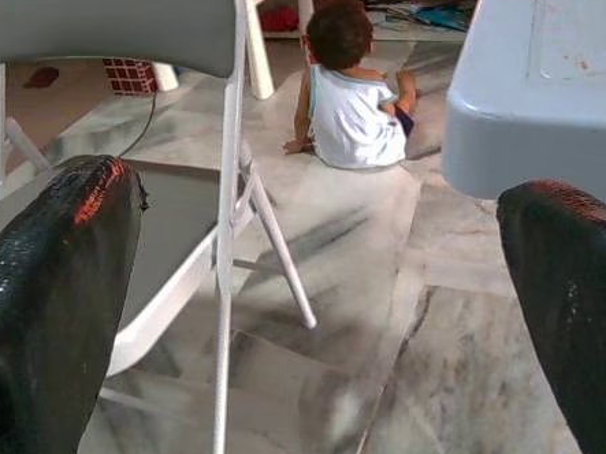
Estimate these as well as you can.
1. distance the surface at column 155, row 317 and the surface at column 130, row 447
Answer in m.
0.471
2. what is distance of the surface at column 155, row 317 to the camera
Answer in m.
0.631
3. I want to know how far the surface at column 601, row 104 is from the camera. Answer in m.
0.213
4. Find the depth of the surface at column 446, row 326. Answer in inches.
42.9
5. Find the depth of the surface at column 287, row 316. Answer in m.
1.157
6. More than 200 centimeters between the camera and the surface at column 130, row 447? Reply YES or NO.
NO
